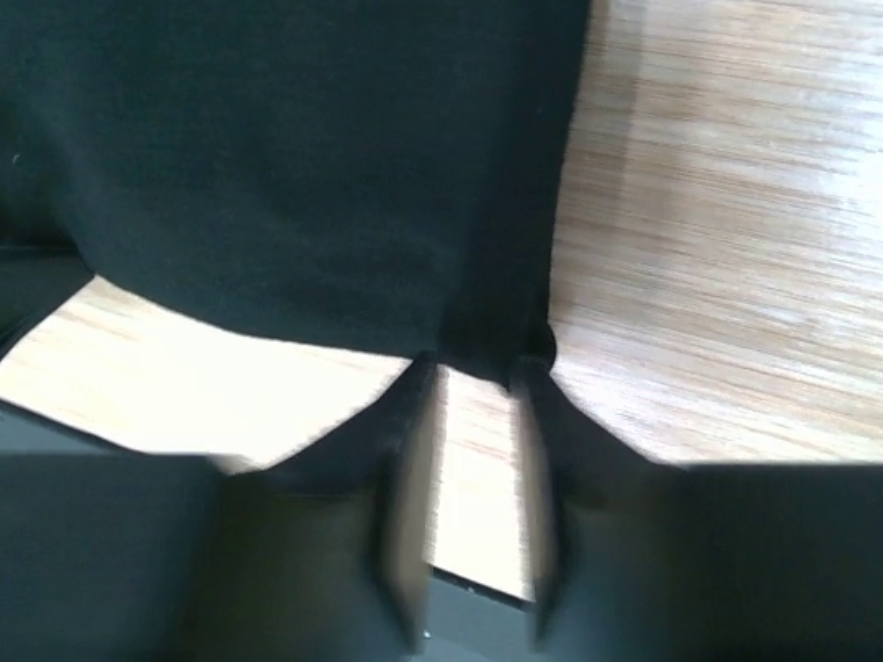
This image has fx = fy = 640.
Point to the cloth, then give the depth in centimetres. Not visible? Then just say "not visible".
<290, 111>, 15.9 cm
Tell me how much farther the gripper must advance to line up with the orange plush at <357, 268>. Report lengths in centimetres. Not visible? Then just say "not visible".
not visible
